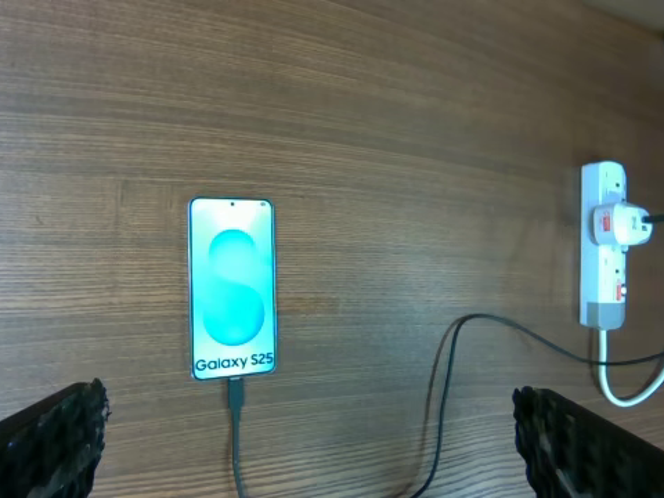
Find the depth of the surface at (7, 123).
about 30.4 cm

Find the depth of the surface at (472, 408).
about 48.1 cm

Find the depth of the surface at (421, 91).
about 46.7 cm

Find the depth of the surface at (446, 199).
about 47.6 cm

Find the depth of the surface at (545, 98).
about 55.2 cm

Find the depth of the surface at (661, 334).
about 64.1 cm

